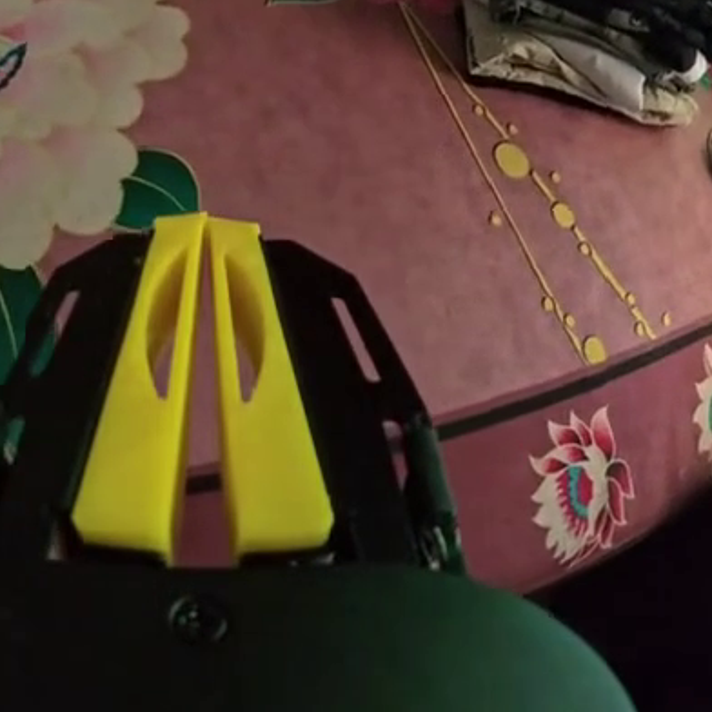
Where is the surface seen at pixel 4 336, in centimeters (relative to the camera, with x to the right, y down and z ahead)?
(-34.7, -0.4, 43.6)

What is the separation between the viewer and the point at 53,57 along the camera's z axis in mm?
493

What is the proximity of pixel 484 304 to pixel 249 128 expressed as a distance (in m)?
0.336

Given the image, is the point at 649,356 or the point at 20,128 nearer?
the point at 20,128

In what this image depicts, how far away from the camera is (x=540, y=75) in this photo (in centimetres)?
62.8

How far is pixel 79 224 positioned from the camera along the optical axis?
0.475 meters

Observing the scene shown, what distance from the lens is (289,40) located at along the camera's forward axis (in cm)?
58.3

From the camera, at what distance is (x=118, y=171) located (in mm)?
495

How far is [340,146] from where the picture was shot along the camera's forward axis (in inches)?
22.49

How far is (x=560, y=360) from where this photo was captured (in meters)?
0.597

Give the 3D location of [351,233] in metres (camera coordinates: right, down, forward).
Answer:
(-0.003, -0.132, 0.554)

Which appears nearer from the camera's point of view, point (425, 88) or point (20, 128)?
point (20, 128)

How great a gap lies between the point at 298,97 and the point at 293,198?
0.469 feet

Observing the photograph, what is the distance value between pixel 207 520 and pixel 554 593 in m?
0.410

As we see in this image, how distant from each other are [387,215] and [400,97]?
0.173 metres

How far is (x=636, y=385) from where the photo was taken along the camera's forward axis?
2.046 feet

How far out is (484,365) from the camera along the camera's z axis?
569 millimetres

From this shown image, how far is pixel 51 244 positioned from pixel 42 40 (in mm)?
308

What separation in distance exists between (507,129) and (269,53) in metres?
0.332

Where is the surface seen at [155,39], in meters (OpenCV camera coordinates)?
(-0.244, -0.403, 0.534)
